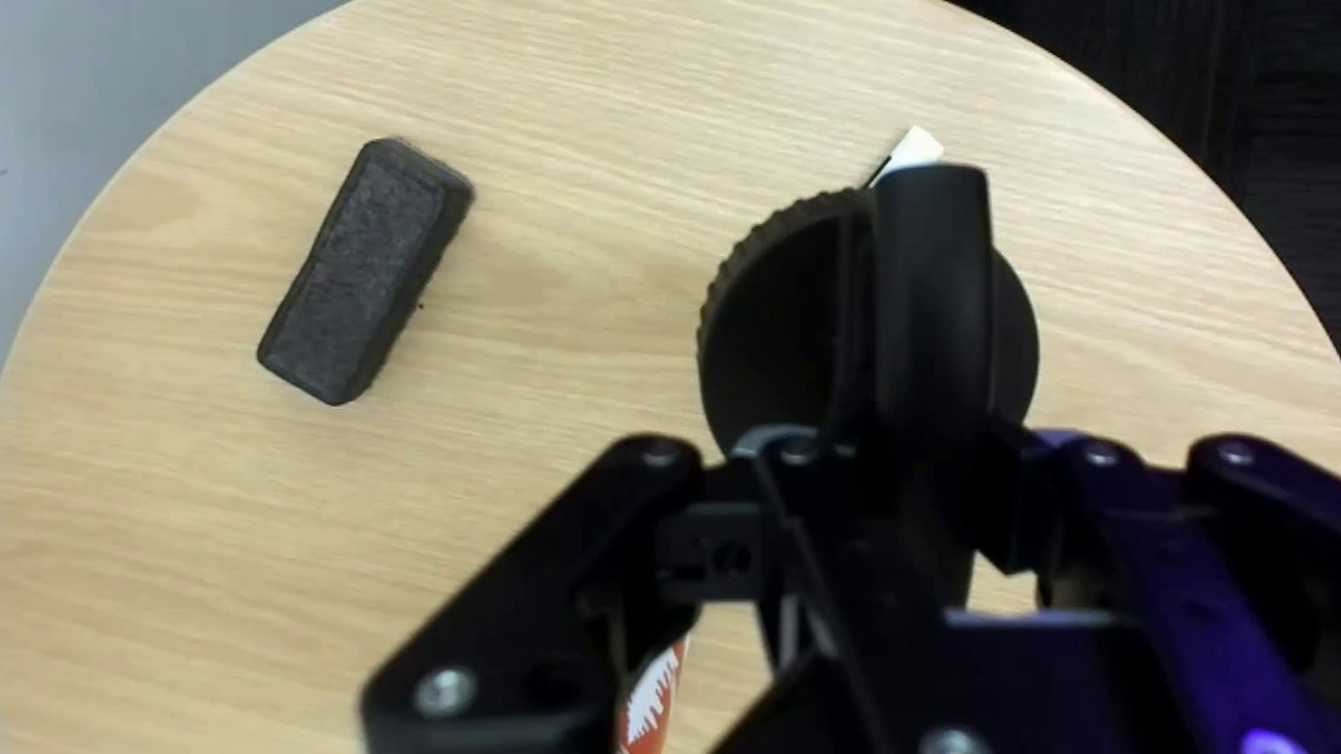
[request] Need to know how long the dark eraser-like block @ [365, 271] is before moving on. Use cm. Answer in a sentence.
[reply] The estimate for the length of the dark eraser-like block @ [365, 271] is 12.9 centimetres.
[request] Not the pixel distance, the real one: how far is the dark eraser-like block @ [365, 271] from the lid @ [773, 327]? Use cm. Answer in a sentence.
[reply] Between the dark eraser-like block @ [365, 271] and the lid @ [773, 327], the distance is 29.5 centimetres.
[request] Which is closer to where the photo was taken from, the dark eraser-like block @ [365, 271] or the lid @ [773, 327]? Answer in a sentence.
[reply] Between the dark eraser-like block @ [365, 271] and the lid @ [773, 327], the one closer to the camera is the lid.
